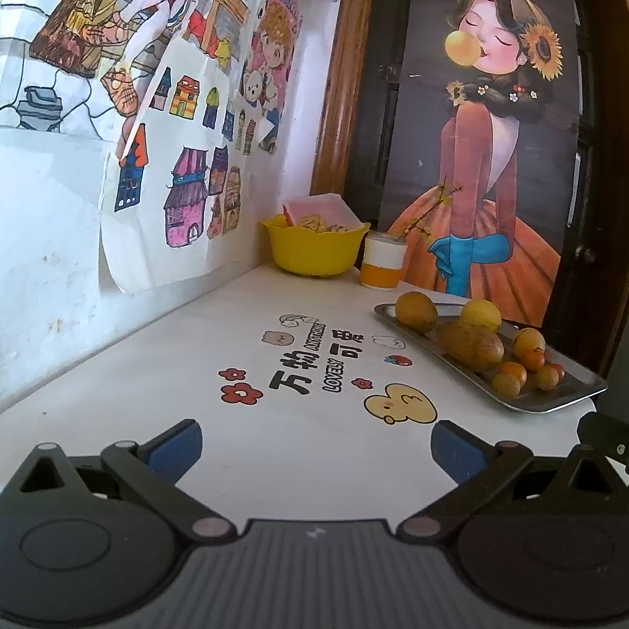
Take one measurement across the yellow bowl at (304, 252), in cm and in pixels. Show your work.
True span ≈ 16.7 cm
Edge pixels: (270, 242), (357, 251)
Span in pixels = √((357 − 270)² + (251 − 242)²) = 87 px
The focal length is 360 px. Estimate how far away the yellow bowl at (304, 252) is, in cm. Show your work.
Depth = focal length × true span / span in pixels = 360 × 16.7 / 87 = 69.1 cm
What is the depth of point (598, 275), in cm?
85.7
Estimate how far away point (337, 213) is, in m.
0.71
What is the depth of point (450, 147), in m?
0.89
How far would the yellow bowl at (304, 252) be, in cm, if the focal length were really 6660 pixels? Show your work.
Depth = focal length × true span / span in pixels = 6660 × 16.7 / 87 = 1278.4 cm
